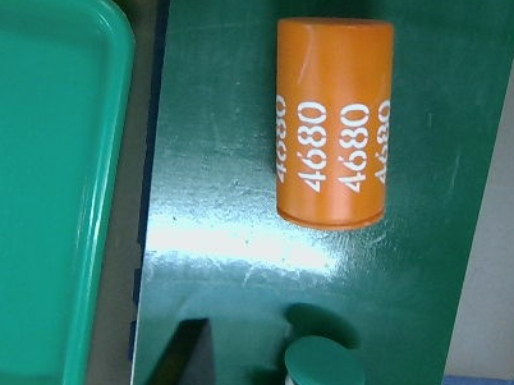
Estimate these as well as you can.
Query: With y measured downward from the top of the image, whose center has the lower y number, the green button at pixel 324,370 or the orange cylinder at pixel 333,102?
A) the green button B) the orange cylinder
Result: B
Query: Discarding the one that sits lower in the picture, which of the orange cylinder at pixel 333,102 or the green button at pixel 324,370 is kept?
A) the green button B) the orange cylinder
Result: B
